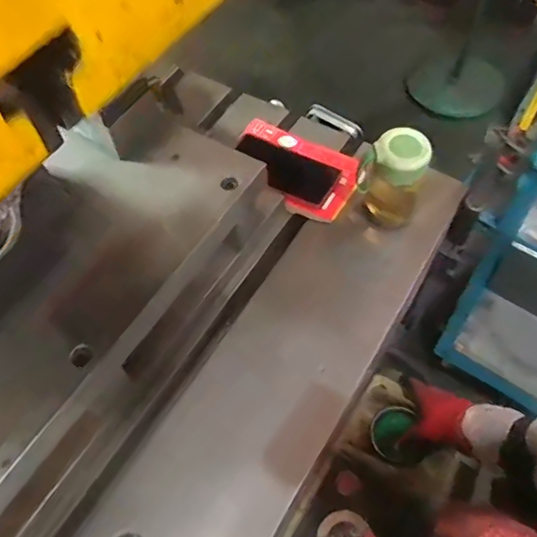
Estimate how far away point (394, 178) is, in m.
0.638
